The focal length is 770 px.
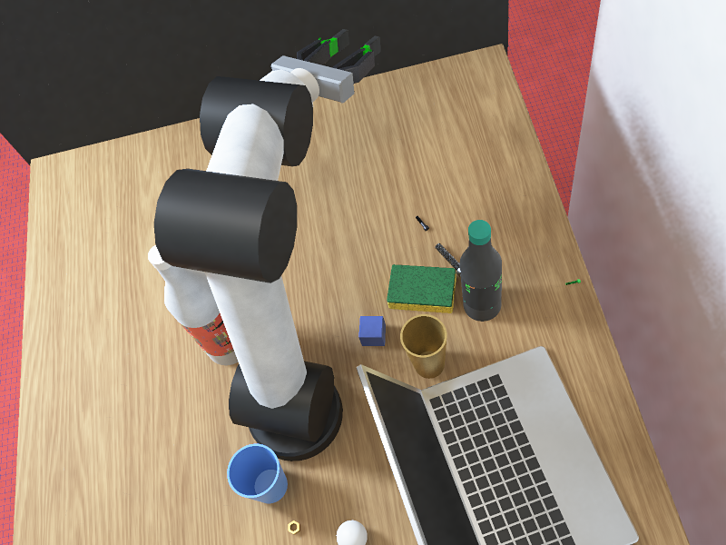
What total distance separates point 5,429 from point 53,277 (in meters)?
0.997

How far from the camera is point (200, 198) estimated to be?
0.792 meters

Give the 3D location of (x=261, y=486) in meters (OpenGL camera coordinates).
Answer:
(-0.150, -0.316, -1.134)

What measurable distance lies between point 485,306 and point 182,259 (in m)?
0.516

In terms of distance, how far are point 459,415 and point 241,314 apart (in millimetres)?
405

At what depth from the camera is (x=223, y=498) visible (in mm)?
1139

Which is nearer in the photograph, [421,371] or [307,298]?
[421,371]

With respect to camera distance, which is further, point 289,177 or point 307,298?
point 289,177

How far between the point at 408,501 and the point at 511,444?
0.796ft

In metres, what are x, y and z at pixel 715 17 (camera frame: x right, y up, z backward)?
(0.469, 0.339, -1.020)

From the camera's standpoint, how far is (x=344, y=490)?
1117 millimetres

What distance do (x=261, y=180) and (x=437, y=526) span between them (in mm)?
477

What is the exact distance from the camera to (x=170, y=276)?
3.347ft

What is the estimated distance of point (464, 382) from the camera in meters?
1.153

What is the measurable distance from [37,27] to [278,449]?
78.5 centimetres

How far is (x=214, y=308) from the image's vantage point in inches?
43.21

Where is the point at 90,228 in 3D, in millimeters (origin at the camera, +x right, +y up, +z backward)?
(-503, 81, -1414)

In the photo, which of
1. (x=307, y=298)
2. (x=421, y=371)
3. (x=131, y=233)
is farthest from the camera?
(x=131, y=233)

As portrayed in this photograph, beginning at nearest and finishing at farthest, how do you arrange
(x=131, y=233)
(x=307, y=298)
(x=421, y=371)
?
(x=421, y=371) → (x=307, y=298) → (x=131, y=233)

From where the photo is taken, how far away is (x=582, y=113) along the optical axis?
236.3cm

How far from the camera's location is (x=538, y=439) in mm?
1097

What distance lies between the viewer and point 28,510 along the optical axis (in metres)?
1.176

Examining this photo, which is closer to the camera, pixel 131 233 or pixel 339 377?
pixel 339 377
